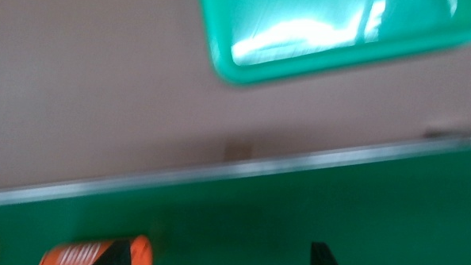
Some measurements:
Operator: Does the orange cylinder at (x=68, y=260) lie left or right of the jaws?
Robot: Left.
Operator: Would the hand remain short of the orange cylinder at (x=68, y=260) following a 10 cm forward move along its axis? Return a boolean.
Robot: False
